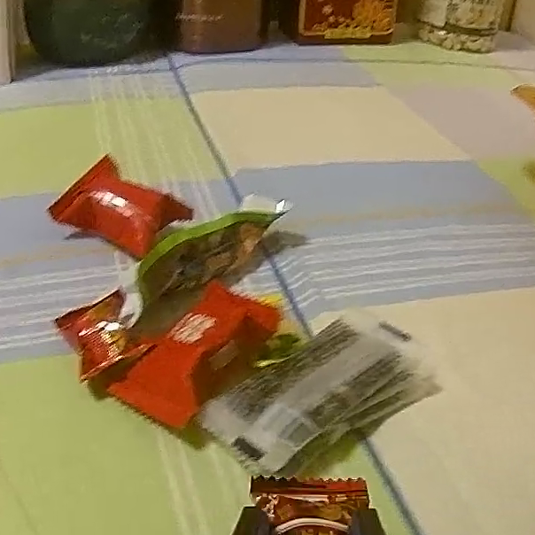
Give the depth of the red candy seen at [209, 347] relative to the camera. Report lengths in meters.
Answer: 0.244 m
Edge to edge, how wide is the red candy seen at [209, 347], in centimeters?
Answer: 3.1 cm
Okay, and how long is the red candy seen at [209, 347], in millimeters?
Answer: 63 mm
